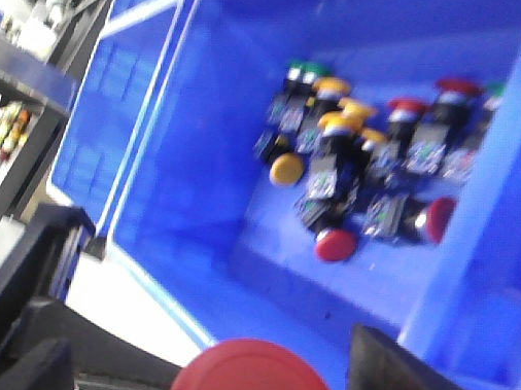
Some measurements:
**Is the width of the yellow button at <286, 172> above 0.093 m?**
no

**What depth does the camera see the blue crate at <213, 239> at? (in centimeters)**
Approximately 63.4 cm.

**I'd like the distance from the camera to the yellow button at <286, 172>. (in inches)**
Its depth is about 22.2 in.

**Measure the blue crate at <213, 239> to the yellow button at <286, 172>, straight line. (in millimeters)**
Just about 130 mm.

